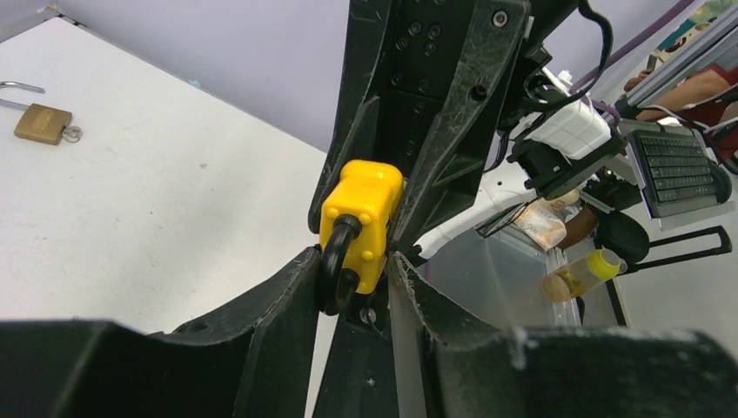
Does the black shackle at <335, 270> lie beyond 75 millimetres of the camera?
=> Yes
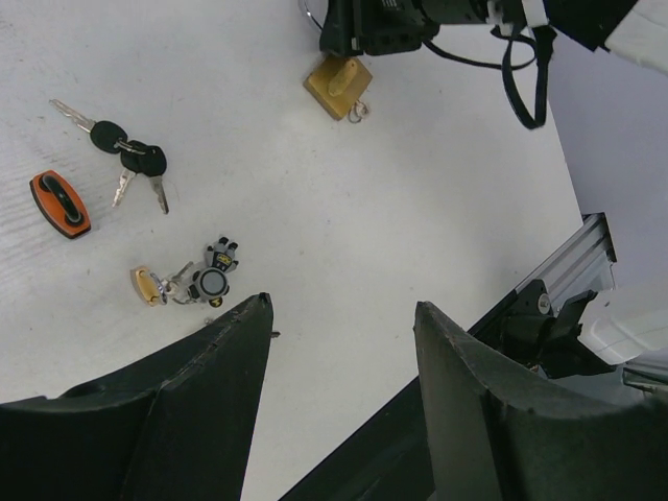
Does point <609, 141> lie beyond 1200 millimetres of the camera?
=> No
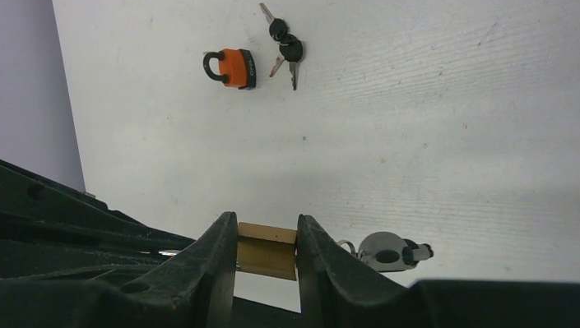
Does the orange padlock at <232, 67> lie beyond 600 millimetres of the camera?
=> No
